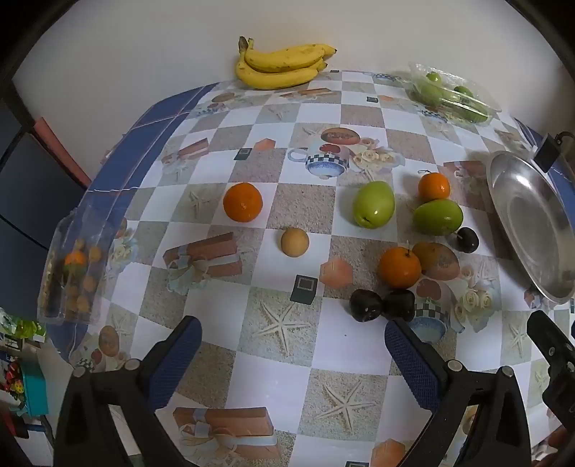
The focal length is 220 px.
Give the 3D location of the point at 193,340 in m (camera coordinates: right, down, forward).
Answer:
(-0.046, 0.041, 0.091)

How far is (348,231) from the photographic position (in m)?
0.209

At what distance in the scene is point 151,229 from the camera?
25.1cm

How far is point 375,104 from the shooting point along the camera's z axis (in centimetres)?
28.9

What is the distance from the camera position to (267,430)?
0.143 m

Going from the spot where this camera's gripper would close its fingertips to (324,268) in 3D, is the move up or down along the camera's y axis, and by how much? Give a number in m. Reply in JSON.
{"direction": "up", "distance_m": 0.021}

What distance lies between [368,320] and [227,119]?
0.373 metres

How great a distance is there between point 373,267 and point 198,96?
54.9 centimetres

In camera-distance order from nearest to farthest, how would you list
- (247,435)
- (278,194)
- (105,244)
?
(247,435)
(278,194)
(105,244)

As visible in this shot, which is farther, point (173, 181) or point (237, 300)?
point (173, 181)

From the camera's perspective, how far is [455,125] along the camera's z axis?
0.834 ft

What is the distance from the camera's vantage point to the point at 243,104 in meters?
0.339

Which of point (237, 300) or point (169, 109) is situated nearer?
point (237, 300)

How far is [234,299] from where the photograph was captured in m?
0.197

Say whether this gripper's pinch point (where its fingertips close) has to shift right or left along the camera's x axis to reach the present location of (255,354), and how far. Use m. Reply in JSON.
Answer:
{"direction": "left", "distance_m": 0.031}

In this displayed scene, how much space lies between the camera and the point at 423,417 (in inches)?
4.93

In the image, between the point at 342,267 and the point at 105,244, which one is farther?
the point at 105,244

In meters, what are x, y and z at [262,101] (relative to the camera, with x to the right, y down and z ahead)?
(-0.054, -0.279, 0.334)

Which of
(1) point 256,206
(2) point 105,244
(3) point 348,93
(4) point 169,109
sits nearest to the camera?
(1) point 256,206

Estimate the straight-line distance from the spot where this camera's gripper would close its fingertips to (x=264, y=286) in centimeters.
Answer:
7.2

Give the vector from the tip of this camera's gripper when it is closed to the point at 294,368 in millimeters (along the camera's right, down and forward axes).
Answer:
(2, 61, 35)

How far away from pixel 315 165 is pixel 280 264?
12.9cm

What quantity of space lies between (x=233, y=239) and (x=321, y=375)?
0.510ft

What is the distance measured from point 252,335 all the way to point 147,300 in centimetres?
13.5

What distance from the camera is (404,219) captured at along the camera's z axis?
8.06 inches

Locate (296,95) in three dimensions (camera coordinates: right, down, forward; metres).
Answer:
(0.009, -0.288, 0.328)

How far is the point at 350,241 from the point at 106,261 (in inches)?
13.34
